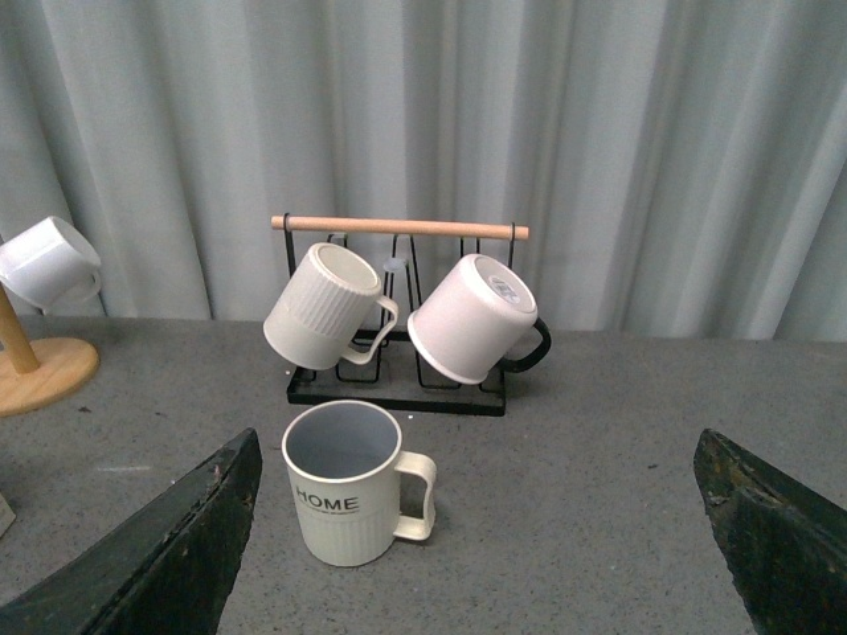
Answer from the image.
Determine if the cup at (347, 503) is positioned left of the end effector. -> Yep.
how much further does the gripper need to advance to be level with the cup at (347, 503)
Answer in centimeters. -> Approx. 16.5 cm.
